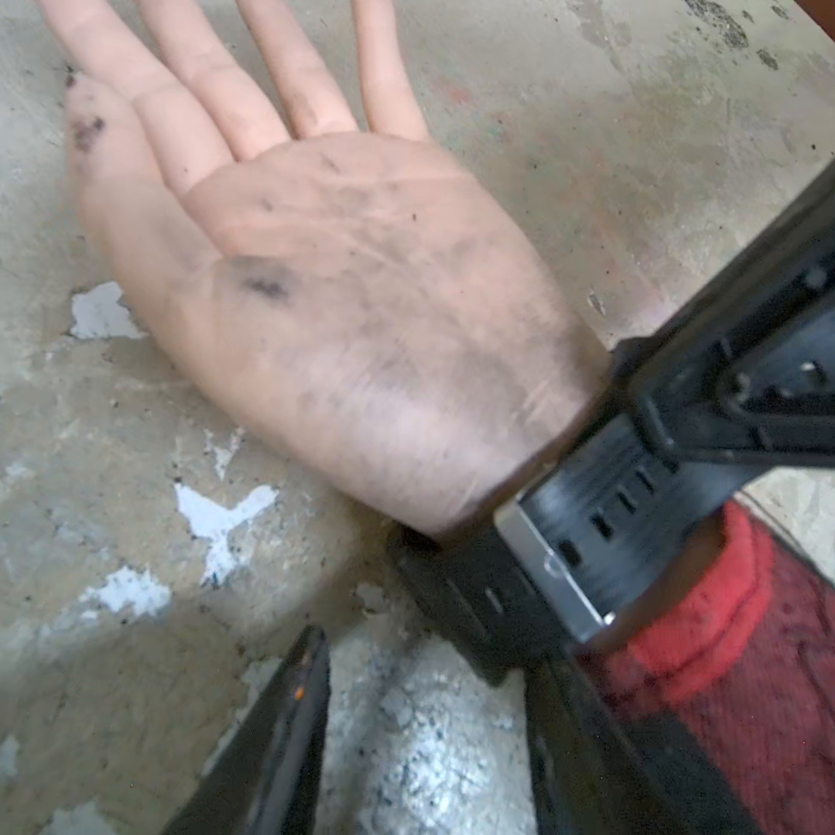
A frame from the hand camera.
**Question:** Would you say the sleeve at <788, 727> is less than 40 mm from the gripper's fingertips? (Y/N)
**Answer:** N

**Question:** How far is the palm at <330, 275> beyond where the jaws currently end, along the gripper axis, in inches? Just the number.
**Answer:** 1.2

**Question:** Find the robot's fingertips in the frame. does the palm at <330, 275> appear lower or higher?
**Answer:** higher

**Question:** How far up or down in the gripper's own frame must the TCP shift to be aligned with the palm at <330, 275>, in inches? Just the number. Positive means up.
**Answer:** 2.3

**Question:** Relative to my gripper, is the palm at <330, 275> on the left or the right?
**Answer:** left

